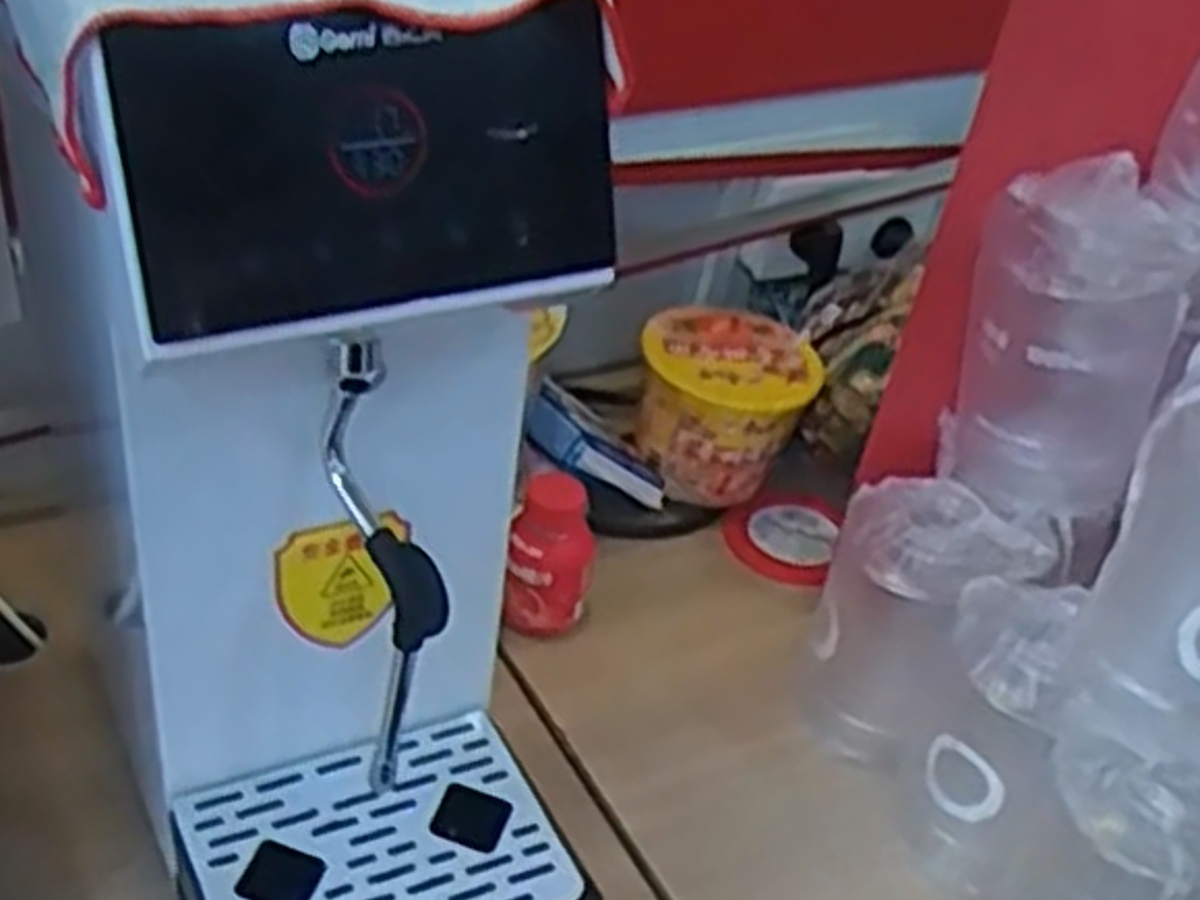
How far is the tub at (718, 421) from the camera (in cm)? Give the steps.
Opposite edges: (728, 309), (728, 510)
Real span ≈ 15.3 cm
Span in pixels = 510 − 309 = 201 px
Focal length ≈ 1400 px
Distance = focal length × real span ÷ span in pixels = 1400 × 15.3 ÷ 201 = 106.6 cm
